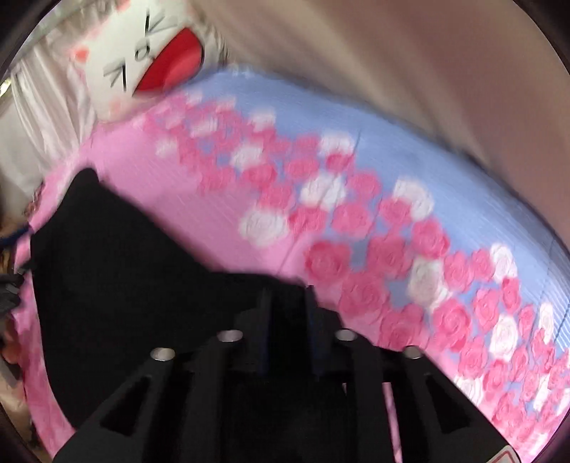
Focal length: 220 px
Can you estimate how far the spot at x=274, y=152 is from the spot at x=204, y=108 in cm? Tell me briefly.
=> As the crow flies, the spot at x=204, y=108 to the spot at x=274, y=152 is 19.2 cm.
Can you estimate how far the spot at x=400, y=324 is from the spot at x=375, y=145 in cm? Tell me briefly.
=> As the crow flies, the spot at x=375, y=145 to the spot at x=400, y=324 is 17.8 cm.
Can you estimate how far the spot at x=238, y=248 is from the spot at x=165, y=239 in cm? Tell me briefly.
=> As the crow flies, the spot at x=165, y=239 to the spot at x=238, y=248 is 6.7 cm.
